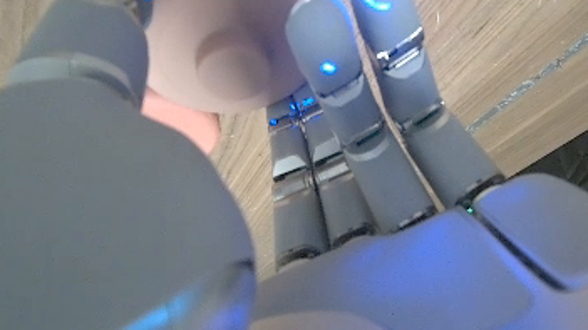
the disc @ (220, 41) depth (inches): 5
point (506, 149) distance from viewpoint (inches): 20
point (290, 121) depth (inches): 6
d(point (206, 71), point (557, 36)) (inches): 13
